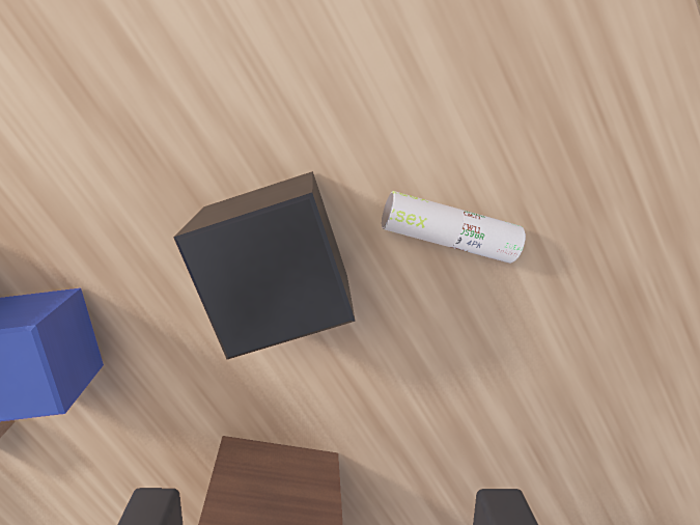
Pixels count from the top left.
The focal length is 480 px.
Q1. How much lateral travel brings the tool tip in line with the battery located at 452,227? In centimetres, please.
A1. Right by 4.4 centimetres

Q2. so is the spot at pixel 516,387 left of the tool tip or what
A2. No

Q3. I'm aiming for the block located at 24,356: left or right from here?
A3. Left

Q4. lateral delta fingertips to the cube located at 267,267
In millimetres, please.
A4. Left by 18 millimetres

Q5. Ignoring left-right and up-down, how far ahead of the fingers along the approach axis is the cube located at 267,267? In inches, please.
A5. 1.9 inches

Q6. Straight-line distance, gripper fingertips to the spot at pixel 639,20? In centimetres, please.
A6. 18.1 centimetres

